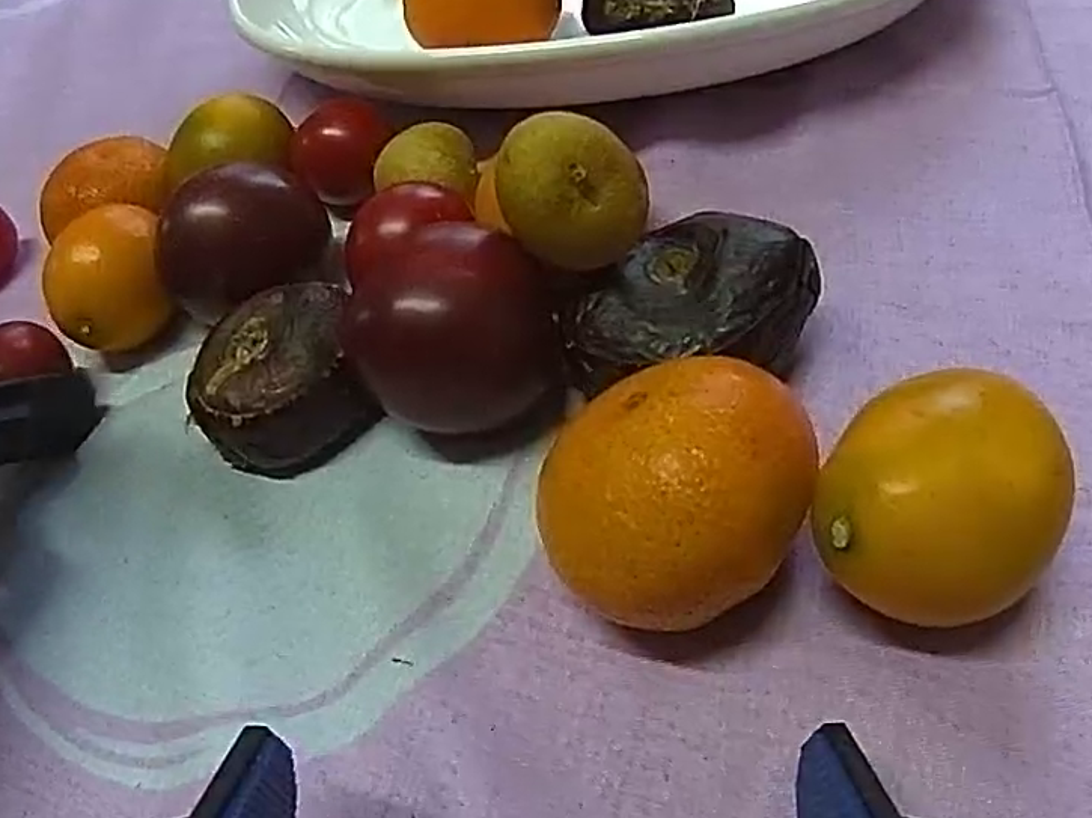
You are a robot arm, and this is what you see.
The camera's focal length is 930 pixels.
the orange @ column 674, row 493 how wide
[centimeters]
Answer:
About 4.1 cm
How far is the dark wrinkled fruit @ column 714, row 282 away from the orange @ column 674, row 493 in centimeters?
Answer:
About 4.9 cm
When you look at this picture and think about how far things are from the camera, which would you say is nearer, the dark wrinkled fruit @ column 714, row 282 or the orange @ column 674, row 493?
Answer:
The orange
